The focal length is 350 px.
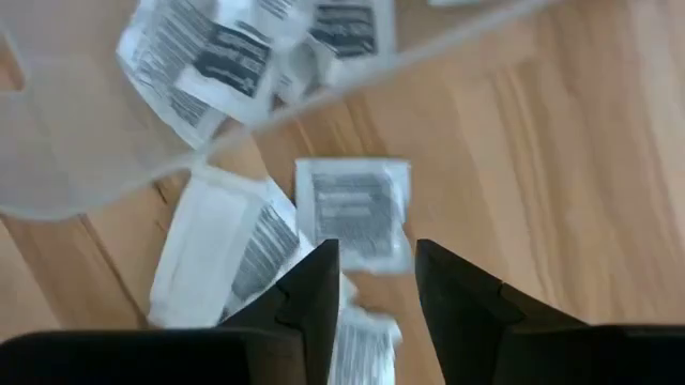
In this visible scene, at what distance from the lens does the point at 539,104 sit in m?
0.15

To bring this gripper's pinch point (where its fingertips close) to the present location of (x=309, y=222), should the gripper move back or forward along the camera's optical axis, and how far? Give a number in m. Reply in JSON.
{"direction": "forward", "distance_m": 0.043}

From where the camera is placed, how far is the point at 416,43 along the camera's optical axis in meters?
0.14

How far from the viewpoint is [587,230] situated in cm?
15.5

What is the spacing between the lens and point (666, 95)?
144mm

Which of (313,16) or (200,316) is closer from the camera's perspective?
(313,16)

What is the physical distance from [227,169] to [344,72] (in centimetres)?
6.6

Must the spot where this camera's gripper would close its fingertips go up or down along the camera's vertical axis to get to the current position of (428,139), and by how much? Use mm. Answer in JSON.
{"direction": "up", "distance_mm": 42}

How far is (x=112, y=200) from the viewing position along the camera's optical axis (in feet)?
0.53

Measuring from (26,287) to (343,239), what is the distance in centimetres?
16.1

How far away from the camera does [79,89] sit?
0.502 ft

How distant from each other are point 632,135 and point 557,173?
0.03 m

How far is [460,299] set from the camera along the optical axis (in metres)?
0.07

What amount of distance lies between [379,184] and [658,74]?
0.12 m

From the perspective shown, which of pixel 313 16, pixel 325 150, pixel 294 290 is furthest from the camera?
pixel 325 150

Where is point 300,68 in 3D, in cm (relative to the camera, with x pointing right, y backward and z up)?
(-1.9, -13.8, 5.0)

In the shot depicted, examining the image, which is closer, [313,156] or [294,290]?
[294,290]

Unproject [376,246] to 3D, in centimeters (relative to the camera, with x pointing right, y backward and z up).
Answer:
(1.2, -15.6, -2.4)

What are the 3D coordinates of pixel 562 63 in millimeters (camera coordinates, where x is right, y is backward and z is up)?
(89, -144, 54)

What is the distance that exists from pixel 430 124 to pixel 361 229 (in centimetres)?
5.4

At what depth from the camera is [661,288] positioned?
15.8 cm

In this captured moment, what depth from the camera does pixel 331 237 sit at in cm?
15.3

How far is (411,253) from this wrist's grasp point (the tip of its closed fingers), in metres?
0.05

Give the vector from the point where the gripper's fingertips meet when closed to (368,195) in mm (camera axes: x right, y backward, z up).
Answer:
(-2, -41, 18)

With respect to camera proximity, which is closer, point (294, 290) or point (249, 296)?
point (294, 290)

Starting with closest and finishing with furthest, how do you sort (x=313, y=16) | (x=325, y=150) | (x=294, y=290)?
(x=294, y=290)
(x=313, y=16)
(x=325, y=150)

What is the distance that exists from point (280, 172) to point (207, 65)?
53 mm
